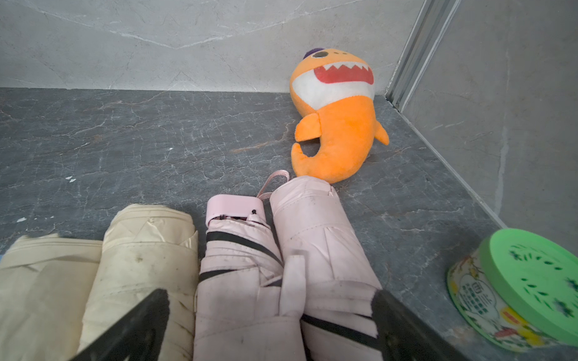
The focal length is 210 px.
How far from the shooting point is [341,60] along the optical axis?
27.4 centimetres

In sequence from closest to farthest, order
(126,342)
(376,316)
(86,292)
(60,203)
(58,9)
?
(126,342), (376,316), (86,292), (60,203), (58,9)

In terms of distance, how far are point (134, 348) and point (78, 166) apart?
0.895 feet

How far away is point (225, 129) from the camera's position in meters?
0.311

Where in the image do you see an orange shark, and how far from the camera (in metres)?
(334, 121), 0.256 metres

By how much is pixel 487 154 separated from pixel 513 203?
6.9 centimetres

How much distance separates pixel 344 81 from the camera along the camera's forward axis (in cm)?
26.1

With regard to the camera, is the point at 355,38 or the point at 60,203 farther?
the point at 355,38

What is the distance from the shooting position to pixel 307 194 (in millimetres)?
186

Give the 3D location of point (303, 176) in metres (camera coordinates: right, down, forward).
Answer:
(0.012, -0.003, 0.197)

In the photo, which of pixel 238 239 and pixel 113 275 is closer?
pixel 113 275

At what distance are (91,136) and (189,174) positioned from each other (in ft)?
0.532

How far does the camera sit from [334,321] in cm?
13.1

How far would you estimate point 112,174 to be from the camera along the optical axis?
0.756 ft

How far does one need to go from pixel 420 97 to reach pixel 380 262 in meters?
0.362

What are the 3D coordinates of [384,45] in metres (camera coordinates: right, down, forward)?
(0.180, -0.240, 0.411)

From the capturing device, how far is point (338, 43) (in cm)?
39.4

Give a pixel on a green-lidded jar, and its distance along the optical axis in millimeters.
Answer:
(520, 283), 150 millimeters

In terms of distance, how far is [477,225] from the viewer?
0.245 m
